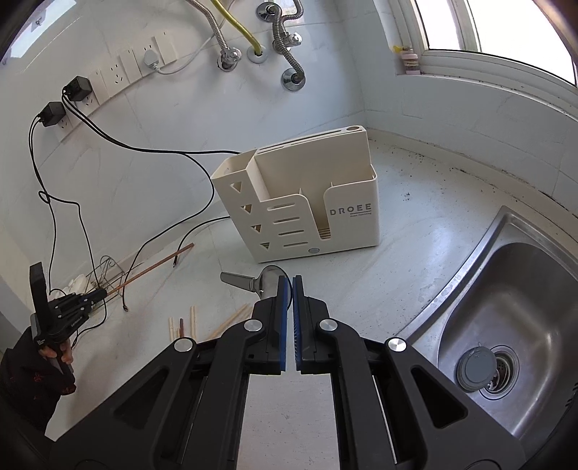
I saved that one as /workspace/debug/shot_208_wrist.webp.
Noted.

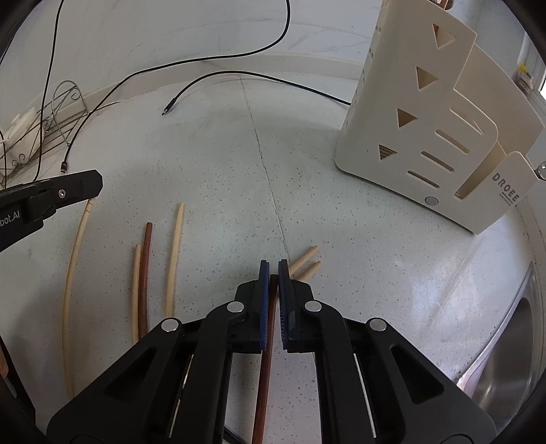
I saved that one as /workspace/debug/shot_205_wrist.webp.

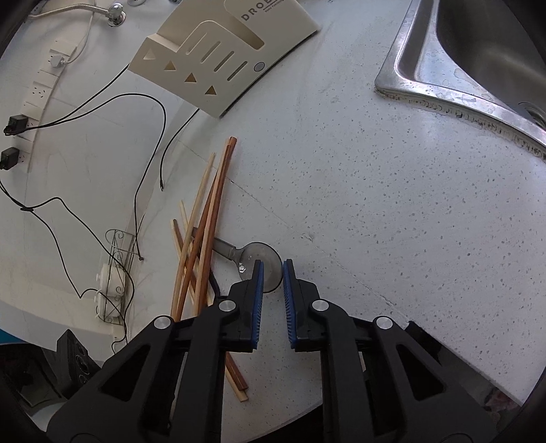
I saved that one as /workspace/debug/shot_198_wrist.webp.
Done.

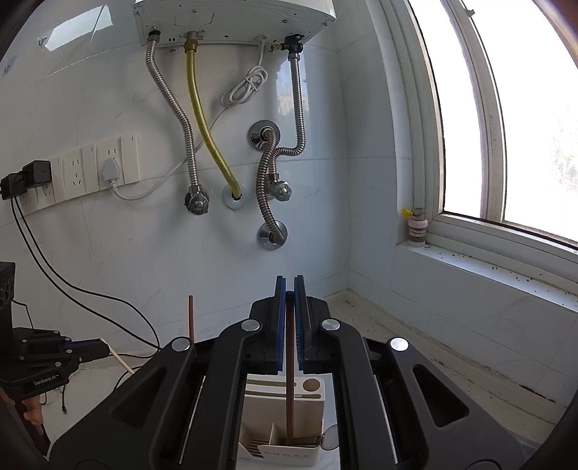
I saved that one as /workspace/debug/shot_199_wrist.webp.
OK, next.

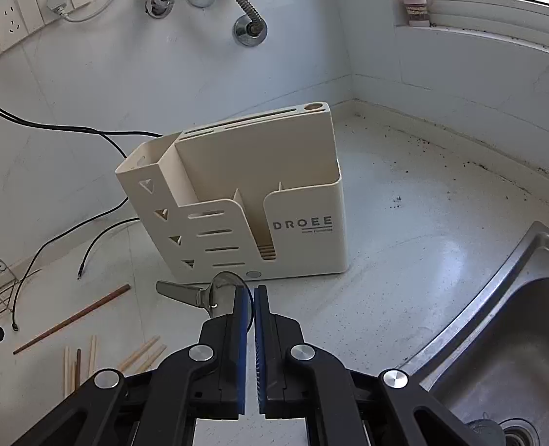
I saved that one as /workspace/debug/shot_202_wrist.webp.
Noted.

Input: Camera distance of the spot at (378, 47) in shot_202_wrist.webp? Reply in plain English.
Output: I'd estimate 49.9 cm.
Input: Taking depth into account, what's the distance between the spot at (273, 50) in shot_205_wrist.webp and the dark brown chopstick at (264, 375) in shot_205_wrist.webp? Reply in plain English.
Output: Roughly 41.0 cm.
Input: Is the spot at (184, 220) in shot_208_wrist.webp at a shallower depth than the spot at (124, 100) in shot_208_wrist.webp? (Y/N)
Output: N.
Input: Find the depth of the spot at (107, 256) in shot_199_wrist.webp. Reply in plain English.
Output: Its depth is about 32.3 cm.
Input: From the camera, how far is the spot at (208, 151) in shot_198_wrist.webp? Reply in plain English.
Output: Its depth is about 28.5 cm.
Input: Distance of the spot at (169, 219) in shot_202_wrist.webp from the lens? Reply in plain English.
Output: It's roughly 29.1 cm from the lens.
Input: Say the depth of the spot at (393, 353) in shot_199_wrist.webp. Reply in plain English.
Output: Maybe 6.1 cm.
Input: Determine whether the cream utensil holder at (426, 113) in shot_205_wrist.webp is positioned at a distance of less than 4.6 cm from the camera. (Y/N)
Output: N.
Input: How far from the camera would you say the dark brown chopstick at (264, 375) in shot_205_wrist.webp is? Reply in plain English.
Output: Approximately 10.0 cm.
